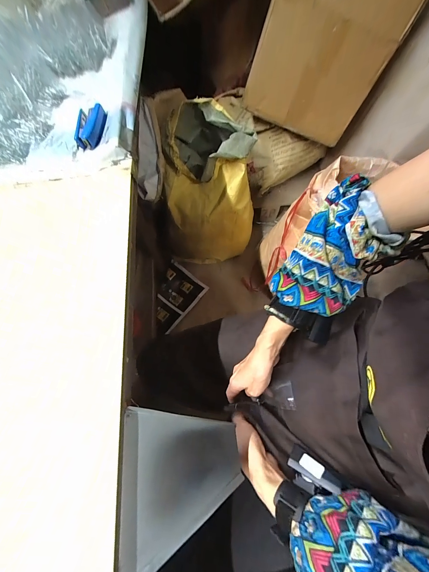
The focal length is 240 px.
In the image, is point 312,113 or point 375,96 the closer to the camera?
point 375,96

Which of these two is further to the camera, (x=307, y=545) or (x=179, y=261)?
(x=179, y=261)

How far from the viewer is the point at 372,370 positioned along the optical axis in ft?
0.782

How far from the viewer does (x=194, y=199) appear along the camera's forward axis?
856mm

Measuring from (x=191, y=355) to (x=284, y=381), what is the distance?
0.191 m

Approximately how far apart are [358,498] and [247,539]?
0.189 metres

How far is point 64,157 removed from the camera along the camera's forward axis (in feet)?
1.312

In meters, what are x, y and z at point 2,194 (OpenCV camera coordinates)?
(-0.333, -0.144, 0.372)

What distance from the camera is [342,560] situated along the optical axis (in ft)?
0.723

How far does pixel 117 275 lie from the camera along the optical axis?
0.446 m

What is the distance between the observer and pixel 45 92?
456 millimetres

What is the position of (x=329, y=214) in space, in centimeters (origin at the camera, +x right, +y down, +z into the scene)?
(15.2, -9.5, 31.4)

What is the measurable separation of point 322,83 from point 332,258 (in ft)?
2.736

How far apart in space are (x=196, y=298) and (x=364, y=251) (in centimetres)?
80.2

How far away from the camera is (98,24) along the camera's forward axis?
0.493 m

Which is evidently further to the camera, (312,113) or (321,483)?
(312,113)

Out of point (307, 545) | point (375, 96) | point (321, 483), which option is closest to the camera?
point (307, 545)

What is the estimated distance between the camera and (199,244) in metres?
0.953

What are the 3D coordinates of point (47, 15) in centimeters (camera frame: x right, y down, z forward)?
(-34.6, -55.8, 48.9)

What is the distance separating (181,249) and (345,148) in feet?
2.390

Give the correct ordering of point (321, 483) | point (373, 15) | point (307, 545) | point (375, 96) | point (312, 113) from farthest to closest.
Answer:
point (312, 113)
point (375, 96)
point (373, 15)
point (321, 483)
point (307, 545)

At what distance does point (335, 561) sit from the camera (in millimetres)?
222

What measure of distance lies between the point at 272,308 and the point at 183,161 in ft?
2.122
